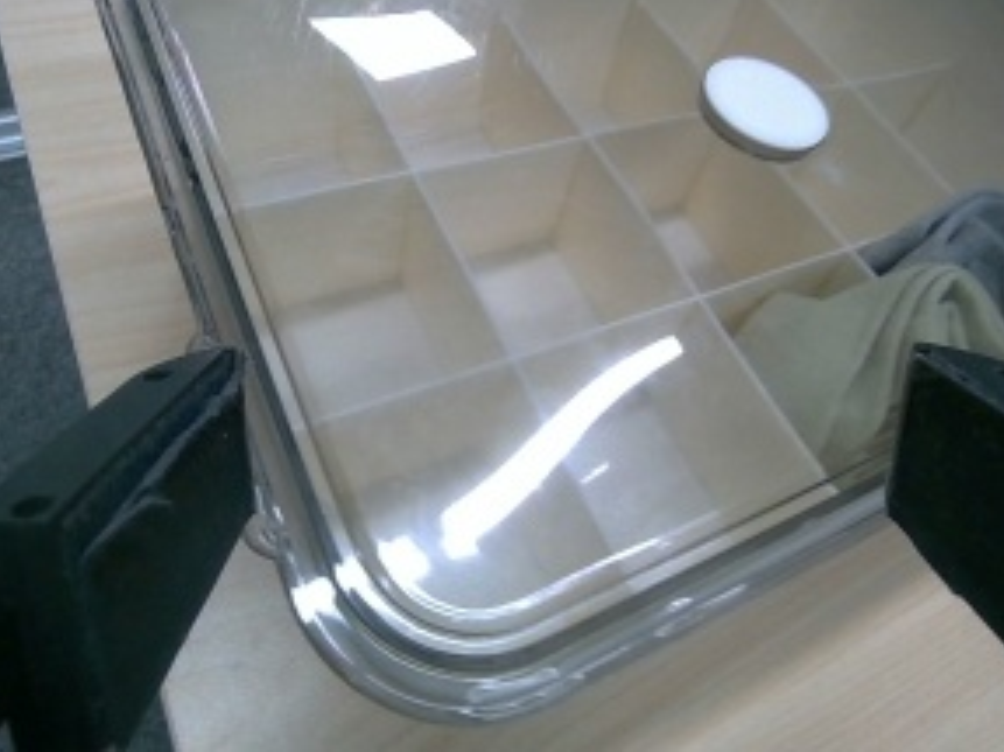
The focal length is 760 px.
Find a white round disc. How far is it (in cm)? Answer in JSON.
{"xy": [767, 113], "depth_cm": 19.6}
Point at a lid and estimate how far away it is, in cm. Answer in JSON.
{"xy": [564, 309], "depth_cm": 25.2}
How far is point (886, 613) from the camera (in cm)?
21.5
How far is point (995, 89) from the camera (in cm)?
28.3
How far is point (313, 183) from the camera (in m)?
0.26
